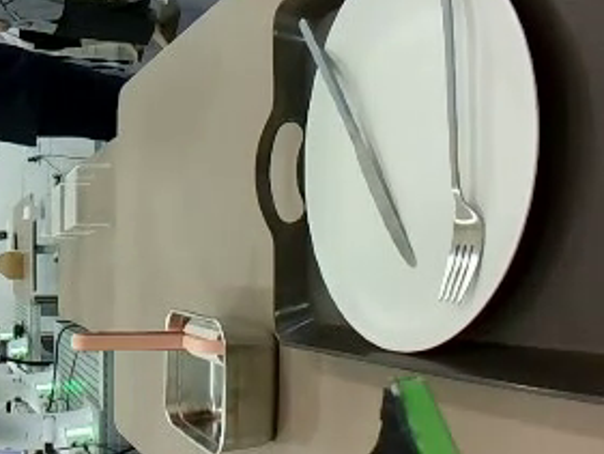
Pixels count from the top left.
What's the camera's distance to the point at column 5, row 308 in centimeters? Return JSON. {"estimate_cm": 447.0}
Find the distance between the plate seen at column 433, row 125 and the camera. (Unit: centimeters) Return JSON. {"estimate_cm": 48.1}
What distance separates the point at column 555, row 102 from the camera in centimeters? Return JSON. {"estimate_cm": 40.3}
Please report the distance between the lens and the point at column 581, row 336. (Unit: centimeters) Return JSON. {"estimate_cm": 38.4}
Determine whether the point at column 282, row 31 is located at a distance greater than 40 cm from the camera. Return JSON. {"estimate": true}
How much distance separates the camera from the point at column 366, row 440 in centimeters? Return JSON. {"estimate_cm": 56.7}
